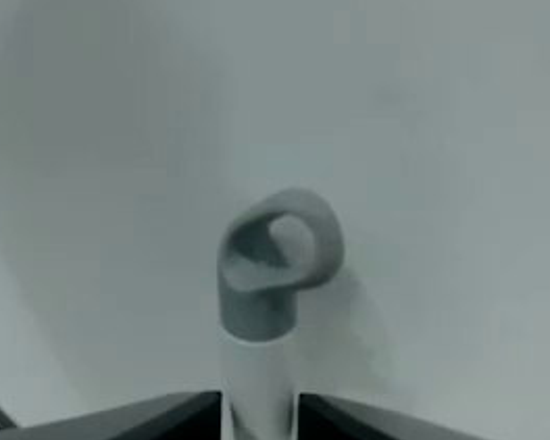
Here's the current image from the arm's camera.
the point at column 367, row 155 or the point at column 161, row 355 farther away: point at column 161, row 355
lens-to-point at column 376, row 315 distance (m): 0.09
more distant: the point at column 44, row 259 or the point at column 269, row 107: point at column 44, row 259
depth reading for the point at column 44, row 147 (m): 0.10
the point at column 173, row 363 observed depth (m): 0.12
